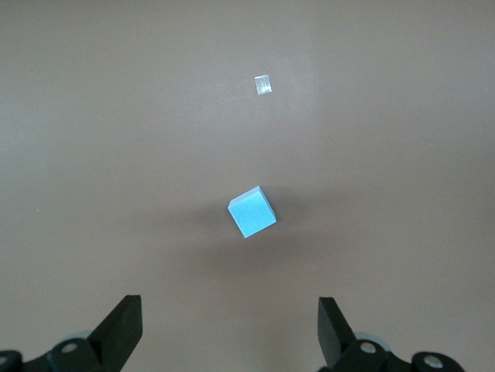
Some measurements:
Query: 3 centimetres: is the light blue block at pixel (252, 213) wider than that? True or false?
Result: True
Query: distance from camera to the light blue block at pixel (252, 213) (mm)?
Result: 496 millimetres
